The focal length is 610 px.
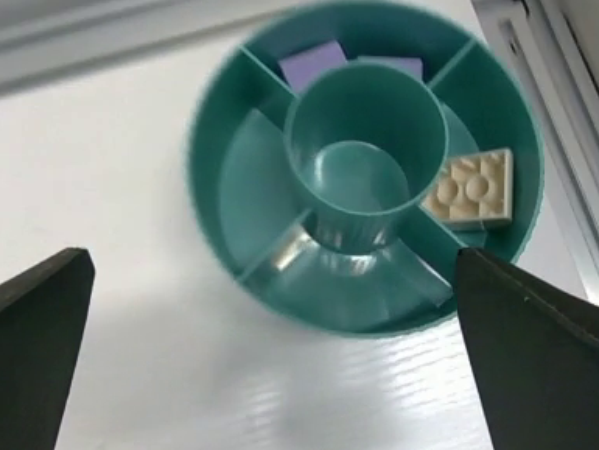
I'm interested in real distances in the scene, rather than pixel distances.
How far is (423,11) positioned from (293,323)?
0.566ft

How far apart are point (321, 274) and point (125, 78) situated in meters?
0.17

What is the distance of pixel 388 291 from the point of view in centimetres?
31.2

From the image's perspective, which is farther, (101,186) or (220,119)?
(101,186)

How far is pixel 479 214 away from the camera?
0.28 m

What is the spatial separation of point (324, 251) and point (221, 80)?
10.2 centimetres

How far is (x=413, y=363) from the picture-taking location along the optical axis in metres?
0.33

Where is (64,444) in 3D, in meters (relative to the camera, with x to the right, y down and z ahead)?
(-0.123, 0.115, 0.325)

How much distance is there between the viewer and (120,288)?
13.42 inches

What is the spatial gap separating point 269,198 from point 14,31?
22.1 cm

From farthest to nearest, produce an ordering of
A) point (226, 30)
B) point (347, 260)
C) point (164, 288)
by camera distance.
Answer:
1. point (226, 30)
2. point (164, 288)
3. point (347, 260)

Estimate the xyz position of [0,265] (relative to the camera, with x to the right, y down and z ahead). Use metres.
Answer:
(-0.170, 0.023, 0.345)

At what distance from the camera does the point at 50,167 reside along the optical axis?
0.36m

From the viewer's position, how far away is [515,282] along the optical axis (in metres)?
0.12

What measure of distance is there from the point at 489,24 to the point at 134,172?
0.789 ft

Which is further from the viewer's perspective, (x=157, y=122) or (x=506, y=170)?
(x=157, y=122)

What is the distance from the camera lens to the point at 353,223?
0.24 m

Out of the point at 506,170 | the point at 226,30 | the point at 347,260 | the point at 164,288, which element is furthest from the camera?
the point at 226,30

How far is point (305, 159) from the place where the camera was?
0.969 feet

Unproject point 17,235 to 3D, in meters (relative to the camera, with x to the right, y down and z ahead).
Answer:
(-0.162, 0.006, 0.348)

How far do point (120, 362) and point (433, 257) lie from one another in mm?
175

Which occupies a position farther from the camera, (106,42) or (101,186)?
(106,42)

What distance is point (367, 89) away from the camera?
261 mm
